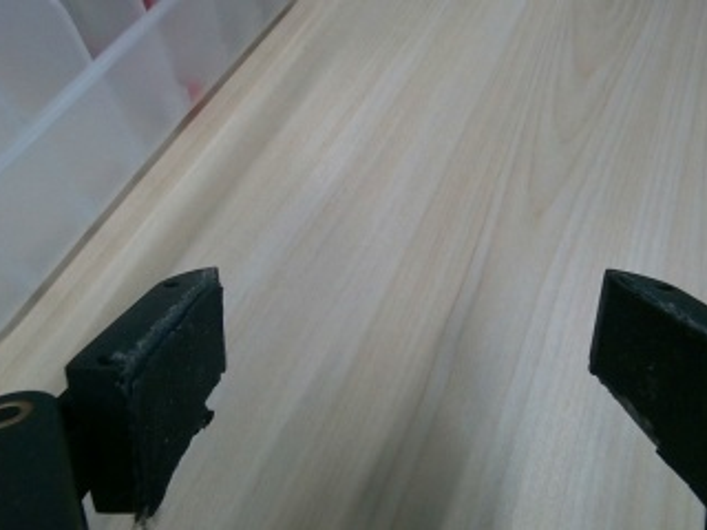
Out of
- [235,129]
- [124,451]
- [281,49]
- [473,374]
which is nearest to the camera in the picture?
[124,451]

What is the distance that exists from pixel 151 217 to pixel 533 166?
140 millimetres

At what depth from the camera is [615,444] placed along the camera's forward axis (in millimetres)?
136

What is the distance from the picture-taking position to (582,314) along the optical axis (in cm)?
15.3

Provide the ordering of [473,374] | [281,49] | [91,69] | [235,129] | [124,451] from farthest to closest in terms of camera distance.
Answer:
[281,49], [235,129], [473,374], [91,69], [124,451]

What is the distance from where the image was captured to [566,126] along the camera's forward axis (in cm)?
19.3

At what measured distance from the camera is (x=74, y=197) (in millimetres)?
137

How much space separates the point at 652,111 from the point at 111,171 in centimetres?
21.2

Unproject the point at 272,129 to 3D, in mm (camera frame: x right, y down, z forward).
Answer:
(-31, -52, 183)

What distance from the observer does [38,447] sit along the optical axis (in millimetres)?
53

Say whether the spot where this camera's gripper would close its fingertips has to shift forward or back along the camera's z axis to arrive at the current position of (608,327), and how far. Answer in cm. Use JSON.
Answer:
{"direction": "back", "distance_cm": 3.2}

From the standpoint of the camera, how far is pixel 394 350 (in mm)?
146

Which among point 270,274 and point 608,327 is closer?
point 608,327

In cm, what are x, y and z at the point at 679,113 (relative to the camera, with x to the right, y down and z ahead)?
(14.0, -6.5, 20.1)

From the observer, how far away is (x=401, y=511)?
0.405ft

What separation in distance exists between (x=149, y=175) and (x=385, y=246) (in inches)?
3.42

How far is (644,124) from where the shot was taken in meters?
0.196

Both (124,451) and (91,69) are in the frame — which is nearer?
(124,451)

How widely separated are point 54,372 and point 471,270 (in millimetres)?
129

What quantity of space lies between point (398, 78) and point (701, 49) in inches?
5.91

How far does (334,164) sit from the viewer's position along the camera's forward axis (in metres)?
0.177

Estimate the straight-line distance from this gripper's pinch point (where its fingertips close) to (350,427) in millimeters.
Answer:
45

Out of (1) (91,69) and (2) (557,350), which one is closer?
(1) (91,69)

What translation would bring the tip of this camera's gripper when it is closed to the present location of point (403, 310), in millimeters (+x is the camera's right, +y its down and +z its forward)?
(3, 7, 39)

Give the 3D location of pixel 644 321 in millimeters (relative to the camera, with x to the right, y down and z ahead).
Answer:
(46, 9, 75)

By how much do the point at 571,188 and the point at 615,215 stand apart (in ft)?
0.060

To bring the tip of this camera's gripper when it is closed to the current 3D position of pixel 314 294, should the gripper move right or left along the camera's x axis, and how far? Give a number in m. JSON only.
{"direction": "left", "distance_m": 0.025}
